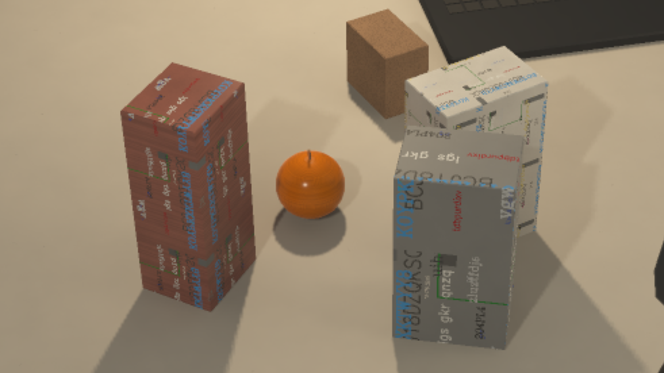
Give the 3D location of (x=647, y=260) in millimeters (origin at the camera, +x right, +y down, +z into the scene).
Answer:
(273, 64, 1363)

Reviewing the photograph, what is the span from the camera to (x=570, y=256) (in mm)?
1369

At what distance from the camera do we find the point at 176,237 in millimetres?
1285

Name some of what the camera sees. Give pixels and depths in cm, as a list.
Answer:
- box (455, 235): 121.3 cm

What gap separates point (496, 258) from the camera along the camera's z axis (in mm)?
1219

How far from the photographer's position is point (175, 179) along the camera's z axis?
1245 mm

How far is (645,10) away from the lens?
1.659 metres

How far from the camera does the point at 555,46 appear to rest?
1.610 metres

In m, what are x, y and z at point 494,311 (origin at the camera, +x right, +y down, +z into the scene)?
(0.130, 0.100, 1.254)

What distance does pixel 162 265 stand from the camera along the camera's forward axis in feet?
4.313

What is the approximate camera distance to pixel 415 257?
1233 mm
